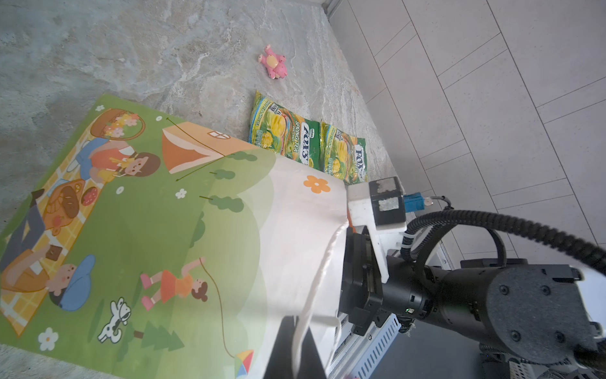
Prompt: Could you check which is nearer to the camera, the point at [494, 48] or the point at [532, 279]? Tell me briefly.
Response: It's the point at [532, 279].

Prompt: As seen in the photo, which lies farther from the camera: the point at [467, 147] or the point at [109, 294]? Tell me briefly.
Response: The farther one is the point at [467, 147].

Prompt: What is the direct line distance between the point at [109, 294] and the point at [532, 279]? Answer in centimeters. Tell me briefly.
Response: About 32.4 centimeters.

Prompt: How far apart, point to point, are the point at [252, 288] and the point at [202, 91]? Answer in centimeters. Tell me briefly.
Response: Around 36.0 centimeters.

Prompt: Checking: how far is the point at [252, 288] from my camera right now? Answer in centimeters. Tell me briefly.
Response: It's about 15.3 centimeters away.

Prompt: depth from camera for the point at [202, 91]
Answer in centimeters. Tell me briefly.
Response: 38.8 centimeters or so.

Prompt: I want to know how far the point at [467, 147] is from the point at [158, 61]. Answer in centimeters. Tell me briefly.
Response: Somewhere around 73.1 centimeters.

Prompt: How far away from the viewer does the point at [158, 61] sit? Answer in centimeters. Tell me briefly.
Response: Close to 35.7 centimeters.

